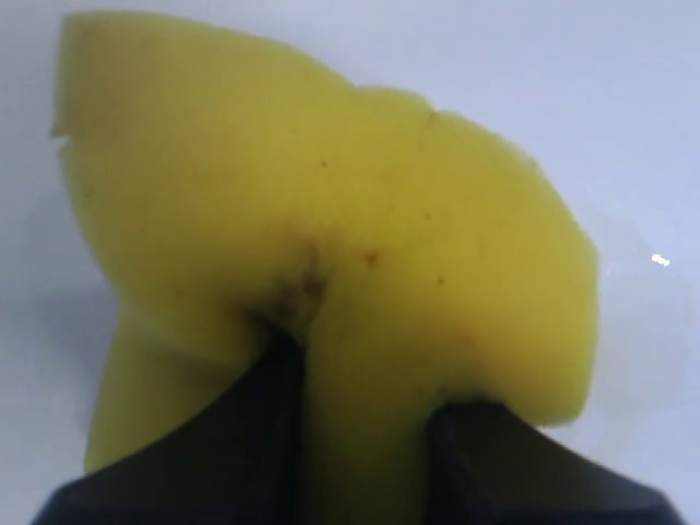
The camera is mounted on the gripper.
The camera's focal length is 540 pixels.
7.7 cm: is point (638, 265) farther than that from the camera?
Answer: yes
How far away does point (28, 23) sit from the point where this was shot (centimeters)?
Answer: Its depth is about 13.3 cm.
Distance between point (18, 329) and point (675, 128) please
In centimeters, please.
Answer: Best guess: 16.3 cm.
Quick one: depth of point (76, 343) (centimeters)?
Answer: It's about 12.6 cm away.
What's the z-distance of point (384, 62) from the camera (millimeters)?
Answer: Looks like 133 mm.
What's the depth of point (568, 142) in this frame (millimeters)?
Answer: Point (568, 142) sits about 130 mm away.
